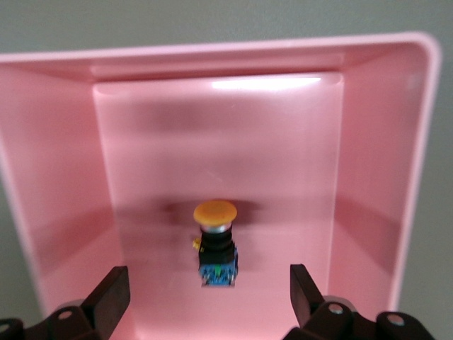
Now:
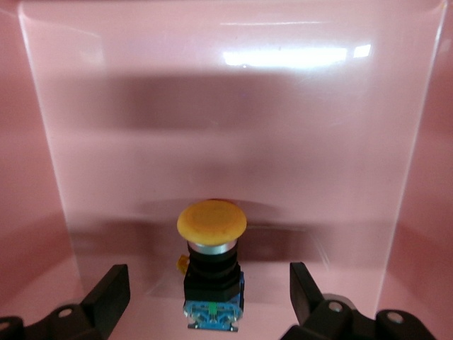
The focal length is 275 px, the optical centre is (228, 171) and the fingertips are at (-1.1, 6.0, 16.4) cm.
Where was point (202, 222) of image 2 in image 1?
[209, 212]
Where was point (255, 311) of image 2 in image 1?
[247, 271]
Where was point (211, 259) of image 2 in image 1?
[216, 236]
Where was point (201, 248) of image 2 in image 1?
[208, 229]
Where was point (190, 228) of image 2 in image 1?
[201, 216]
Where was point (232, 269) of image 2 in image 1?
[229, 243]
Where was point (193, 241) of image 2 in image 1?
[203, 225]
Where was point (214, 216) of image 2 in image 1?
[217, 206]
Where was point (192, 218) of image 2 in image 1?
[203, 210]
